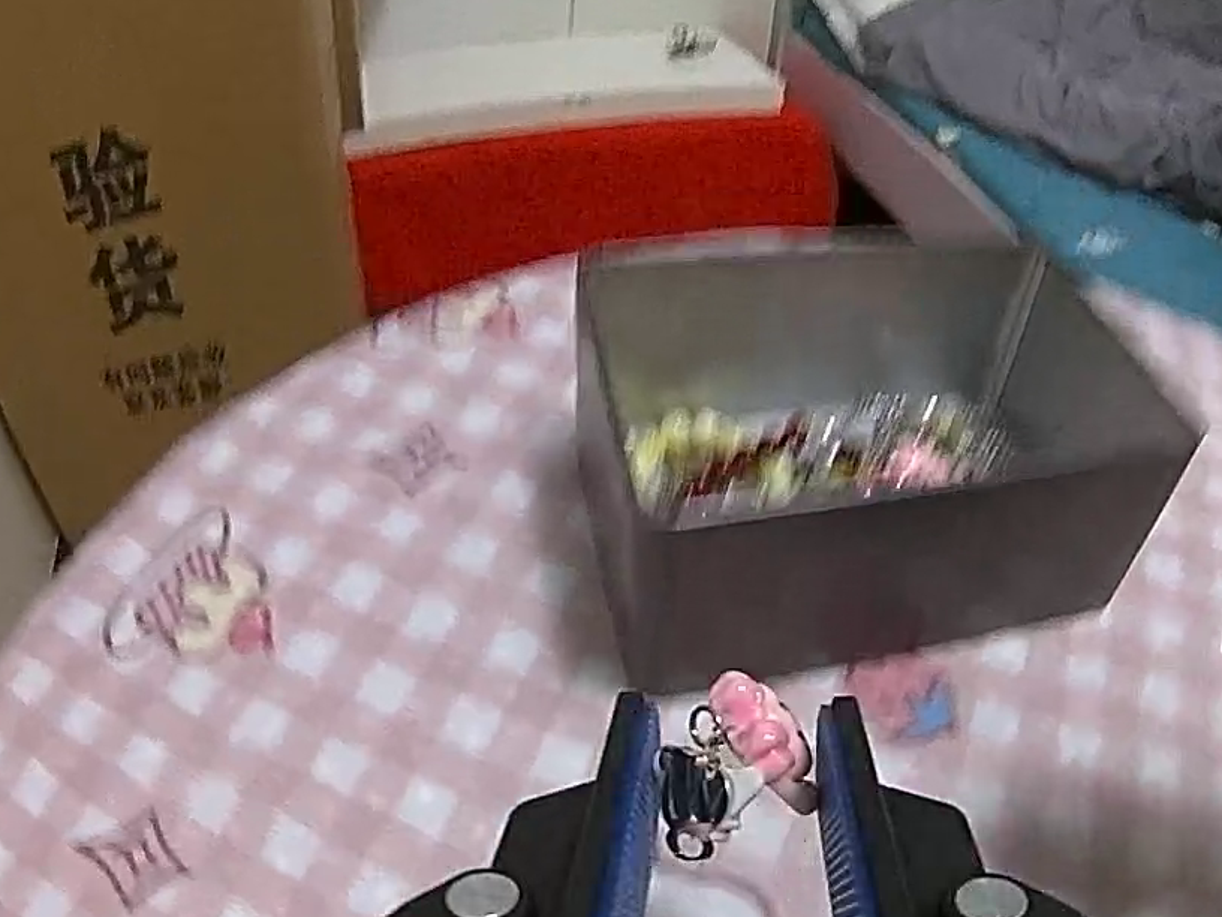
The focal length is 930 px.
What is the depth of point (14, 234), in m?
0.666
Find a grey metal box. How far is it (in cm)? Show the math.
Pixel: (745, 331)
Edge pixels: (854, 243), (922, 646)
Apparent size = √((922 - 854)² + (646 - 243)²) = 409 px
Physical size ≈ 11.3 cm
Distance from the camera = focal length × physical size / apparent size = 930 × 11.3 / 409 = 25.7 cm
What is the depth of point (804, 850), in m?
0.199
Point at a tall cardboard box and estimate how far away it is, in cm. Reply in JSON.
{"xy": [113, 68], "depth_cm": 61.0}
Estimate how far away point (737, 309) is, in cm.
25.6
